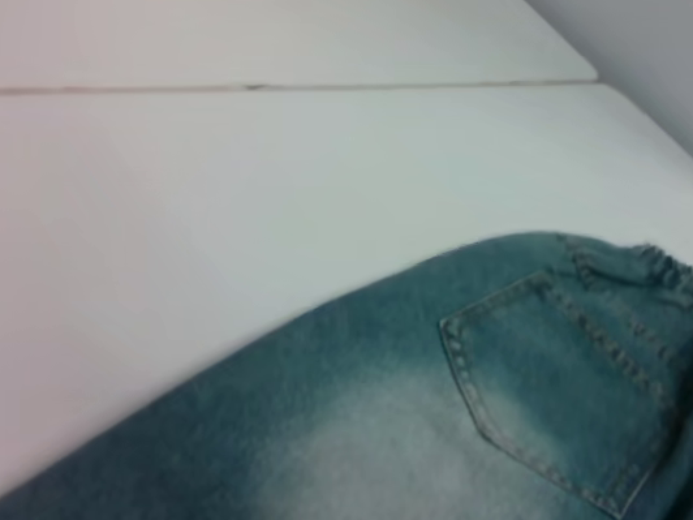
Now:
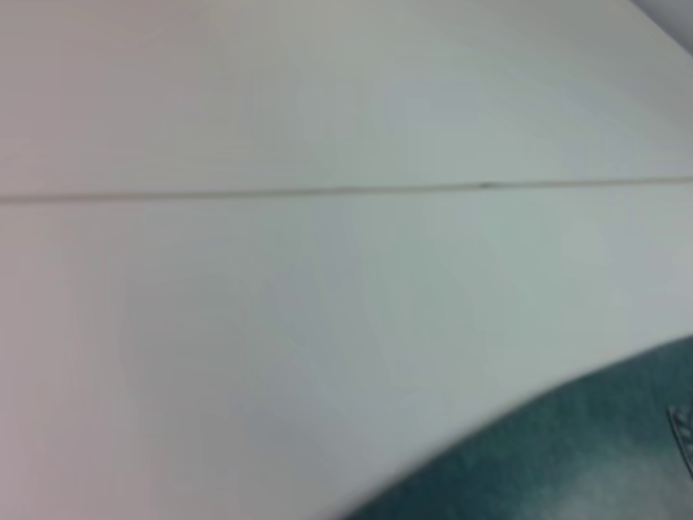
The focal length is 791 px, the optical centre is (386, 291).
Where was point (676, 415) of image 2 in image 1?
[447, 328]
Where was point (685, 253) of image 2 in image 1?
[469, 162]
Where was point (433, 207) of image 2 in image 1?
[181, 114]
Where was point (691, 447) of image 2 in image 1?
[460, 360]
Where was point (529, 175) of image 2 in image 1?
[302, 80]
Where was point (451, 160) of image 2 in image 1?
[208, 62]
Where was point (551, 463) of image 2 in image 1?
[304, 390]
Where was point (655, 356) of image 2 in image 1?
[428, 268]
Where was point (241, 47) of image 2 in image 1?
out of view
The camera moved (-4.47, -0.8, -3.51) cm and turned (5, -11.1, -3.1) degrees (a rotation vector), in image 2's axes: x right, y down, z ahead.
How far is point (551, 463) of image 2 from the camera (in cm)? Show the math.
Match in image 1: (304, 390)
Lens distortion: small
Corrected for the turn = (304, 390) rotated by (-5, 11.1, 3.1) degrees = (450, 460)
Parallax in x = 450 - 551 = -101 px
Pixels from centre = 450 - 386 = 64 px
Depth = (focal length × move right - pixels from centre × move ahead) / parallax = (791 × (-4.47) - 64 × (-3.51)) / (-101) = (-3535.77 - (-224.64)) / (-101) = -3311.13 / (-101) = 32.8 cm
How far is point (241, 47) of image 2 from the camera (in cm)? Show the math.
Match in image 1: out of view, so can't triangulate
Estimated depth ≈ 47.9 cm
